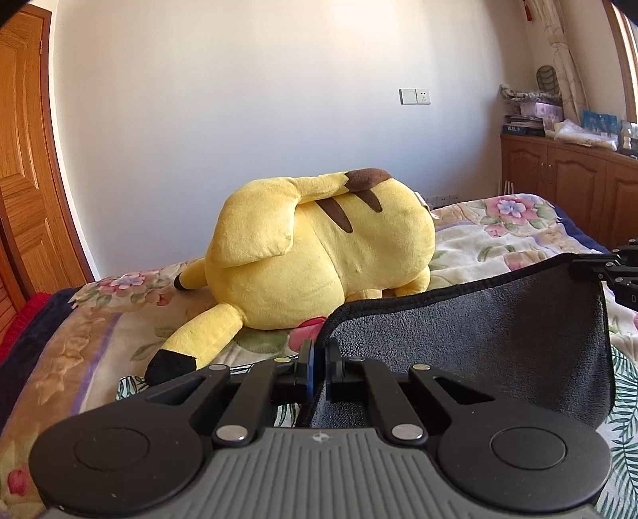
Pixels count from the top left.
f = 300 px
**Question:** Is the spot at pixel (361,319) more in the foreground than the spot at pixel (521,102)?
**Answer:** yes

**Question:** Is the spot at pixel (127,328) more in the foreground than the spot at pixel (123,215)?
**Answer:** yes

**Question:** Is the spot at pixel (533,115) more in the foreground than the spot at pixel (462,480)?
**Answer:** no

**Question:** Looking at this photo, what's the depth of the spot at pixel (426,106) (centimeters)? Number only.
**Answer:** 127.2

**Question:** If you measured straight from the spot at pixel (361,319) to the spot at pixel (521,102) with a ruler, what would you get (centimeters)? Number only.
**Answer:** 178.1

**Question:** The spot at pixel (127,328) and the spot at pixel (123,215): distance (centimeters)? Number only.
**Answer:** 112.8

